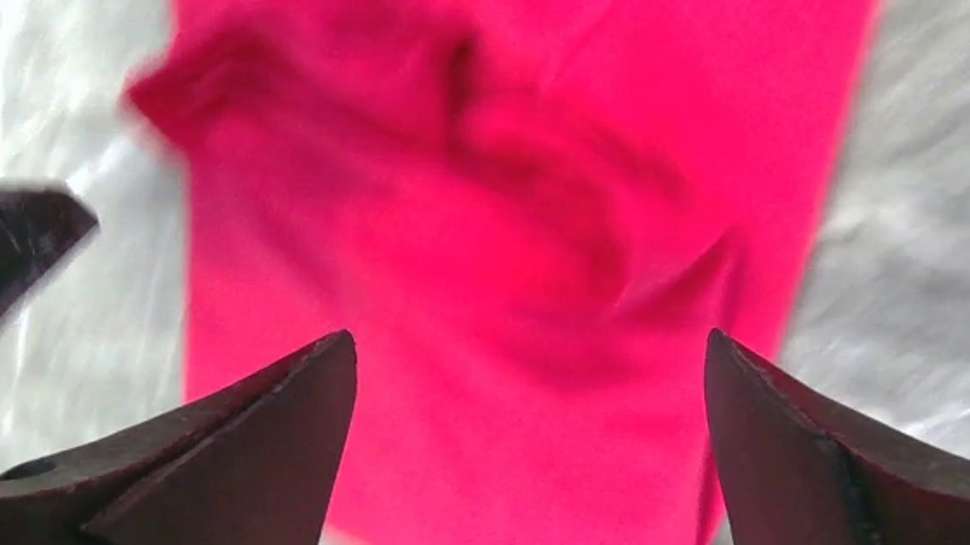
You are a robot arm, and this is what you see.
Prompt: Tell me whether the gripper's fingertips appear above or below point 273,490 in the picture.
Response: Above

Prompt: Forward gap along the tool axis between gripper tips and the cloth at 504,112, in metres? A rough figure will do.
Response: Around 0.09 metres

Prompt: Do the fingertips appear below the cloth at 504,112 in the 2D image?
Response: Yes

